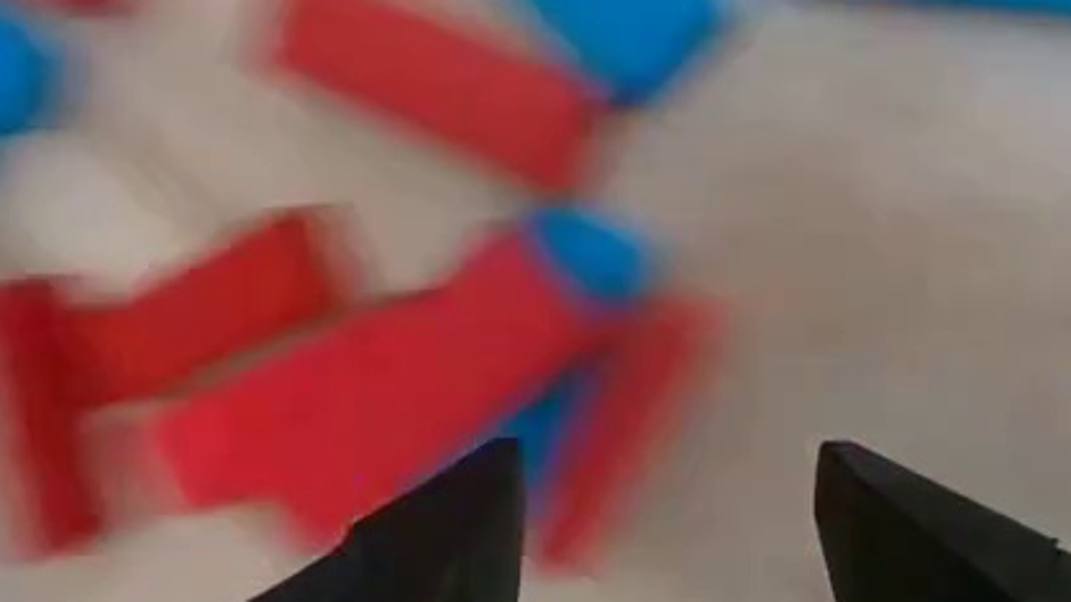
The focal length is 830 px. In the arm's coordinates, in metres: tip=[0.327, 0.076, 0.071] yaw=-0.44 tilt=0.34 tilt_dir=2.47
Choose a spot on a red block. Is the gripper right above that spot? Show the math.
Red block: pixel (493, 101)
Where the gripper would land: (770, 317)
Gap right in the image ≈ -0.057 m
Gap up in the image ≈ 0.045 m
Image right, in the arm's axes = (cos(yaw), sin(yaw)) = (cos(-0.44), sin(-0.44)) = (0.905, -0.426)
Image up, in the arm's axes = (-sin(yaw), cos(yaw)) = (0.426, 0.905)
Move = gap right × image right + gap up × image up = -0.057 × (0.905, -0.426) + 0.045 × (0.426, 0.905) = (-0.032, 0.065) m
New position = tip + move = (0.327, 0.076) + (-0.032, 0.065) = (0.295, 0.141) m
Distance to move = √((-0.032)² + 0.065²) = 0.072 m
Lined up (within 0.02 m)? 0.072 ≥ 0.02, so no
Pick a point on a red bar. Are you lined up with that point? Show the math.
Red bar: pixel (272, 283)
Where the gripper would land: (770, 317)
Gap right in the image ≈ -0.113 m
Gap up in the image ≈ 0.003 m
Image right, in the arm's axes = (cos(yaw), sin(yaw)) = (cos(-0.44), sin(-0.44)) = (0.905, -0.426)
Image up, in the arm's axes = (-sin(yaw), cos(yaw)) = (0.426, 0.905)
Move = gap right × image right + gap up × image up = -0.113 × (0.905, -0.426) + 0.003 × (0.426, 0.905) = (-0.101, 0.051) m
New position = tip + move = (0.327, 0.076) + (-0.101, 0.051) = (0.226, 0.127) m
Distance to move = √((-0.101)² + 0.051²) = 0.113 m
Lined up (within 0.02 m)? 0.113 ≥ 0.02, so no
